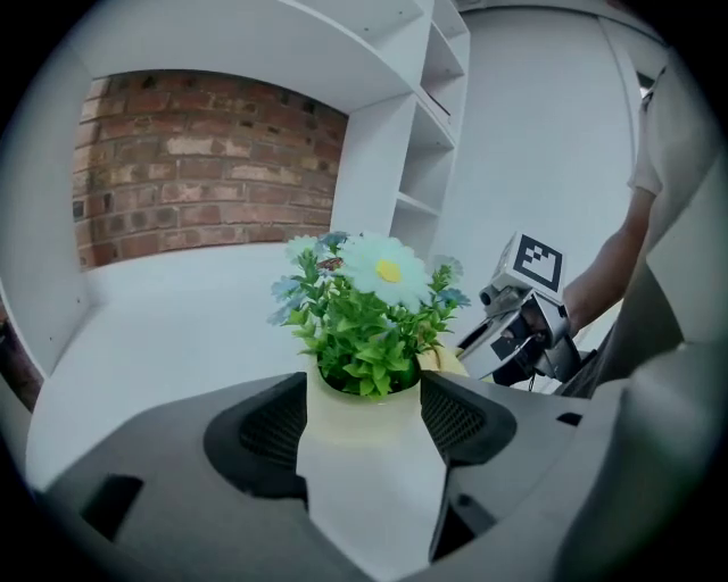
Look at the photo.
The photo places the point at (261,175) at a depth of 390 mm.
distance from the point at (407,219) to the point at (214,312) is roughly 663 mm
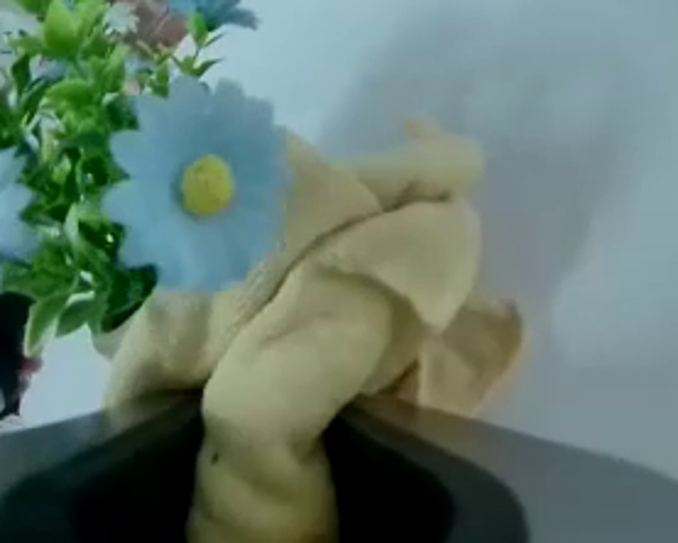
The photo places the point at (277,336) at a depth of 101 mm.
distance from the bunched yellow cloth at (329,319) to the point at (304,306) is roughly 8 mm
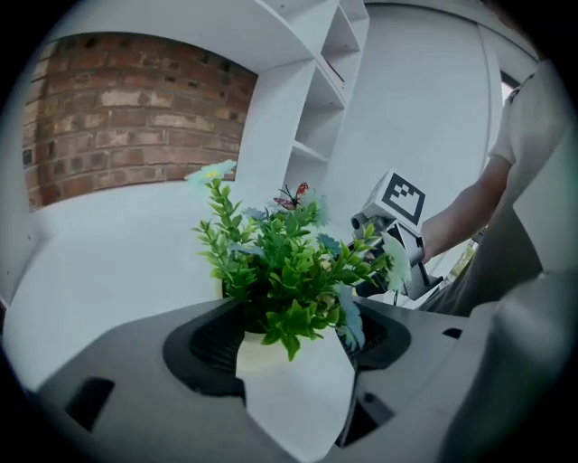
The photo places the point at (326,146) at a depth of 522 mm.
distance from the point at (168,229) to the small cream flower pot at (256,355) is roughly 339 mm
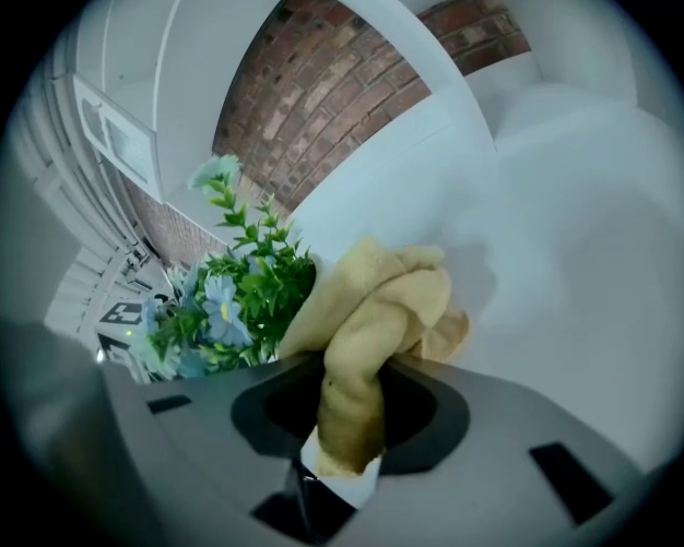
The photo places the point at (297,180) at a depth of 605 mm.
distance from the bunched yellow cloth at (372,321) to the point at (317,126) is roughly 591 mm
